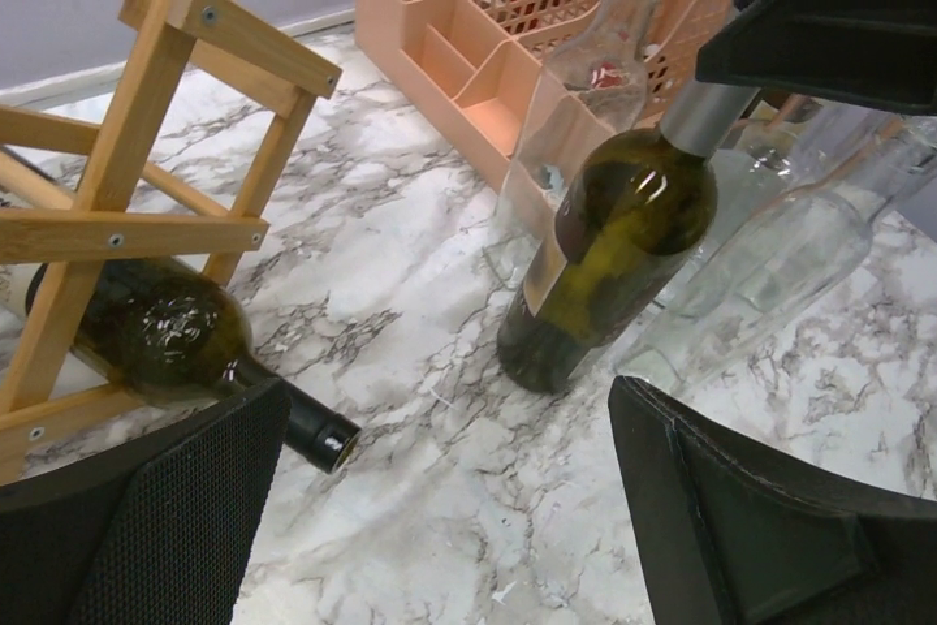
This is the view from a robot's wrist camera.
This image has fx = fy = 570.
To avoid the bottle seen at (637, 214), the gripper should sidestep left.
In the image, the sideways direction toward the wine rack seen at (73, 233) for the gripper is left.
